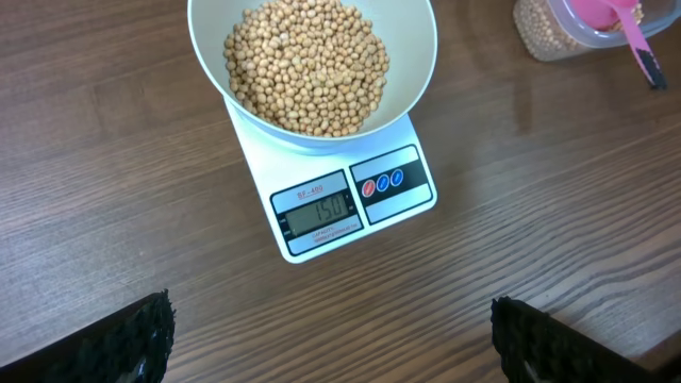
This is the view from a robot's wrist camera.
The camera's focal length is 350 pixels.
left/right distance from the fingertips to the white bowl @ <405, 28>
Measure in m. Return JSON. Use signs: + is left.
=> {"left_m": -0.051}
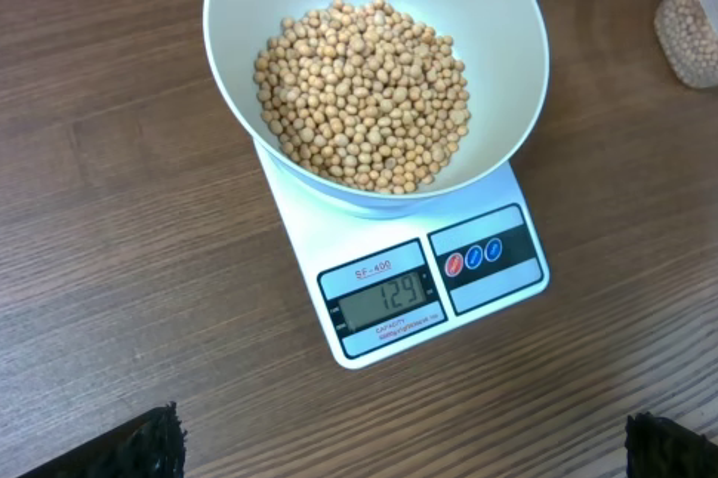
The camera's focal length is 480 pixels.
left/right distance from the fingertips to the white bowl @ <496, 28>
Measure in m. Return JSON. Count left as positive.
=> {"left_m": -0.045}
